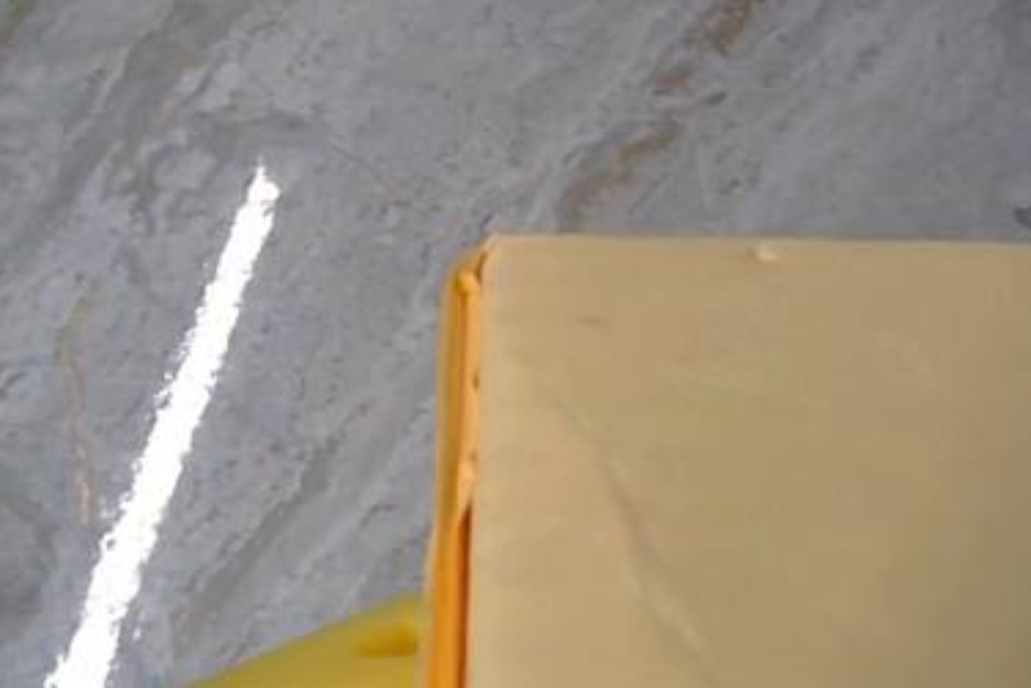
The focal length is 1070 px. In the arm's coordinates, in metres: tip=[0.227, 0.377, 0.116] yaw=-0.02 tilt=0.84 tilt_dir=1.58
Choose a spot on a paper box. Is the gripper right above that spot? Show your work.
Paper box: at (892, 549)
Spot straight below the gripper: (495, 625)
Offset right in the picture: about 0.021 m
Offset up in the picture: about 0.001 m
Picture right, in the arm's axes = (cos(yaw), sin(yaw)) = (cos(-0.02), sin(-0.02)) = (1.000, -0.020)
Picture up, in the arm's axes = (-sin(yaw), cos(yaw)) = (0.020, 1.000)
Move = offset right * picture right + offset up * picture up = 0.021 * (1.000, -0.020) + 0.001 * (0.020, 1.000) = (0.021, 0.001) m
New position = tip + move = (0.227, 0.377) + (0.021, 0.001) = (0.248, 0.378) m
Length of the move = sqrt(0.021^2 + 0.001^2) = 0.021 m
Lined up (within 0.02 m)? 0.021 >= 0.02, so no
